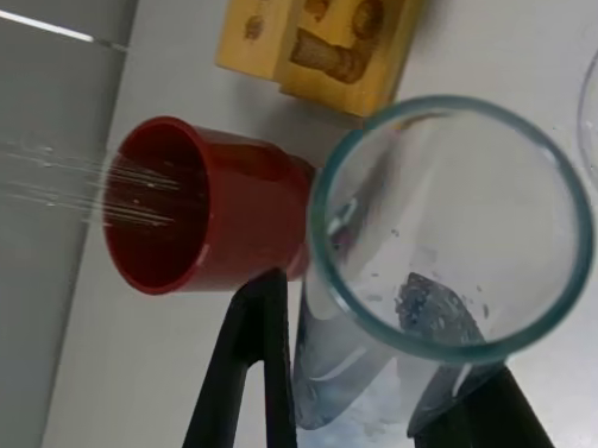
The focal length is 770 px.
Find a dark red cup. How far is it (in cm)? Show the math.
Location: (209, 253)
Edge pixels: (201, 289), (212, 131)
Apparent size = √((212 − 201)² + (289 − 131)²) = 158 px
Physical size ≈ 7.1 cm
Distance from the camera = focal length × physical size ÷ apparent size = 770 × 7.1 ÷ 158 = 34.6 cm
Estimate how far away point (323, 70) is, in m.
0.35
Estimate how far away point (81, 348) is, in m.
0.56
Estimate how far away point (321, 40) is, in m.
0.34
